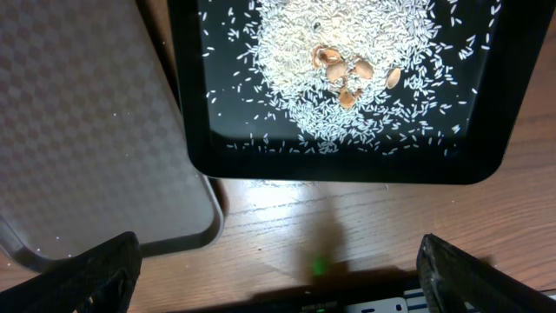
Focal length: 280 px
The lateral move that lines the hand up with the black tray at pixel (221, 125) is 0.055 m left.
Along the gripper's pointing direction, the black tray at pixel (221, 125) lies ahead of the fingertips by 0.196 m.
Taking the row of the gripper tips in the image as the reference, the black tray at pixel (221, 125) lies above it.
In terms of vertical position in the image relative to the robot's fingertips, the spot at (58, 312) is further down.
